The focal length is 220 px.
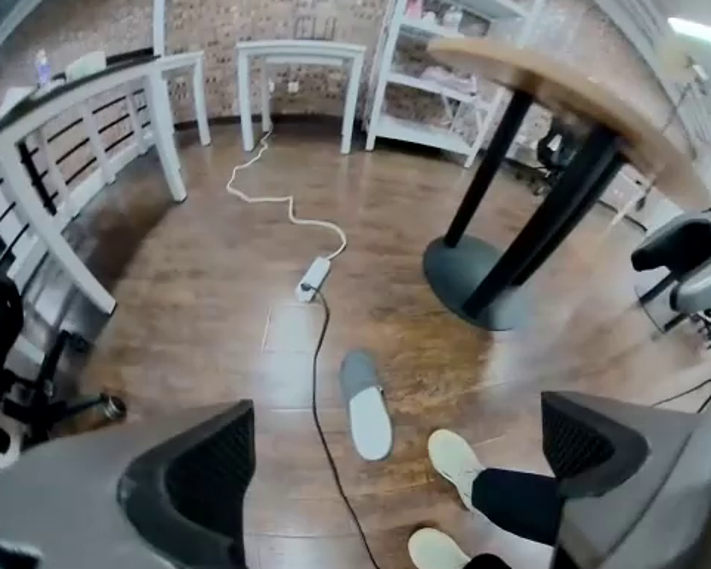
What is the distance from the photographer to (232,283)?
0.871m

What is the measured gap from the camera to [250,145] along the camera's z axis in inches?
63.64

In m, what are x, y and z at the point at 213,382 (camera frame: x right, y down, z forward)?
(-0.458, 0.299, 0.635)

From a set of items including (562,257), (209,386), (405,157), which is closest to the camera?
(209,386)

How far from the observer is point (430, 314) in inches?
33.66

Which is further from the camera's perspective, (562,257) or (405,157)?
(405,157)

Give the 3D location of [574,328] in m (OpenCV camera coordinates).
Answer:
(1.193, 0.242, 0.859)

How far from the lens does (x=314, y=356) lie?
2.355 feet

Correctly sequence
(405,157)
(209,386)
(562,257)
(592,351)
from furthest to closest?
1. (405,157)
2. (562,257)
3. (592,351)
4. (209,386)

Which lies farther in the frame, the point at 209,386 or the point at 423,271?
the point at 423,271

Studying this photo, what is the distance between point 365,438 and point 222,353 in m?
0.528

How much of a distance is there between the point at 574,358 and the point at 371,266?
1115mm

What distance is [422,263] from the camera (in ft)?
3.355

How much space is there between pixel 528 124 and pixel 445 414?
3.459 metres

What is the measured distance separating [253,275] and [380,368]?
619 mm

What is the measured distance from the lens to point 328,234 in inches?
42.85

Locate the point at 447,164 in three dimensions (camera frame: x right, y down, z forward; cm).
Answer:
(86.4, -120.3, 193.6)

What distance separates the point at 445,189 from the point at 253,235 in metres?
1.374

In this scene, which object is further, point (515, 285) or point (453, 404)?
point (515, 285)

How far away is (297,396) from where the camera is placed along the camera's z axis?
0.635 meters

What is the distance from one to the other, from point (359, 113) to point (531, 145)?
7.743 feet

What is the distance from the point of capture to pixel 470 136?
7.315ft

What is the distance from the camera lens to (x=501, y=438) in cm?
55.4
